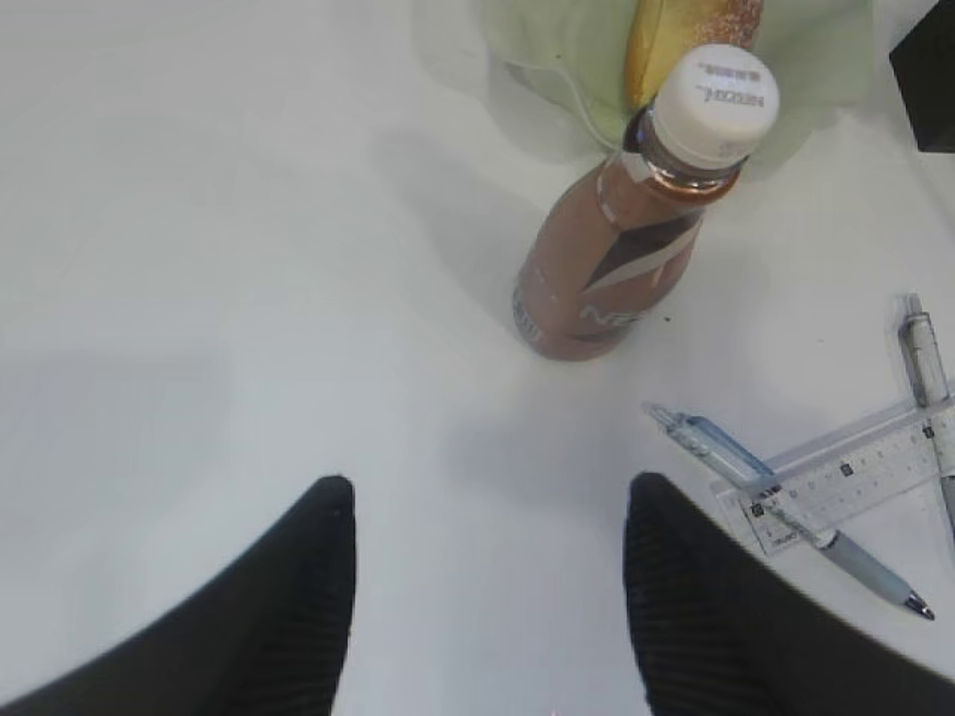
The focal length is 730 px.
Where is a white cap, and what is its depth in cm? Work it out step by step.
Position in the image: (718, 100)
Edge pixels: (672, 73), (759, 141)
Span in pixels = sqrt((759 - 672)^2 + (141 - 73)^2) = 110 px
Real span ≈ 3.0 cm
Distance = focal length * real span / span in pixels = 730 * 3.0 / 110 = 19.9 cm
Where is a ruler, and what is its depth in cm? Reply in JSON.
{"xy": [833, 478], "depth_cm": 33.5}
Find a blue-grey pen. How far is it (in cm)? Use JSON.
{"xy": [694, 433], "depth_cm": 33.5}
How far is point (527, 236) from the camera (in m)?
0.37
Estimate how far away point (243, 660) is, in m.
0.07
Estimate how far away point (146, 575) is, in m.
0.29
